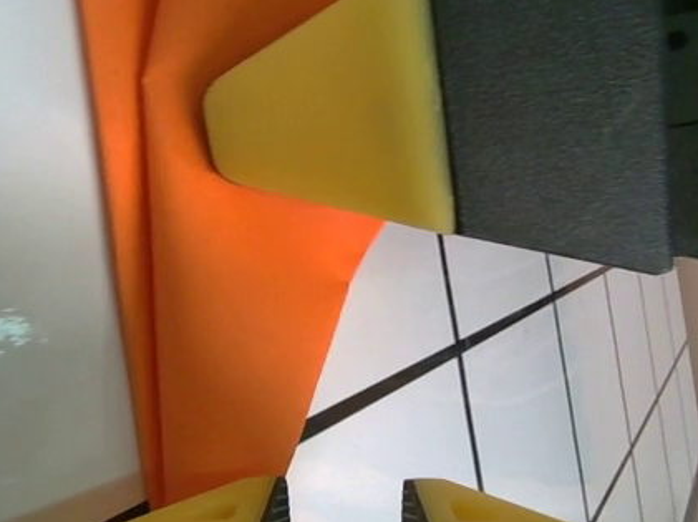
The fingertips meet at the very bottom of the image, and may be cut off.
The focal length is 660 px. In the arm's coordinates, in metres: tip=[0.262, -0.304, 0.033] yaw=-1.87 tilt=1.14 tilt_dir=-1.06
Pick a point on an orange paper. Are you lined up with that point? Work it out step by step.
Orange paper: at (234, 274)
Spot straight below the gripper: (215, 498)
Error right in the picture ≈ -0.005 m (measured in the arm's xy plane; from this camera angle, the point appears right of the landing spot)
Error up in the picture ≈ 0.036 m
Picture right, in the arm's axes = (cos(yaw), sin(yaw)) = (cos(-1.87), sin(-1.87)) = (-0.295, -0.956)
Picture up, in the arm's axes = (-sin(yaw), cos(yaw)) = (0.956, -0.295)
Move = error right * picture right + error up * picture up = -0.005 * (-0.295, -0.956) + 0.036 * (0.956, -0.295) = (0.036, -0.006) m
New position = tip + move = (0.262, -0.304) + (0.036, -0.006) = (0.298, -0.310) m
Distance to move = sqrt(0.036^2 + (-0.006)^2) = 0.036 m
Lined up (within 0.02 m)? 0.036 >= 0.02, so no
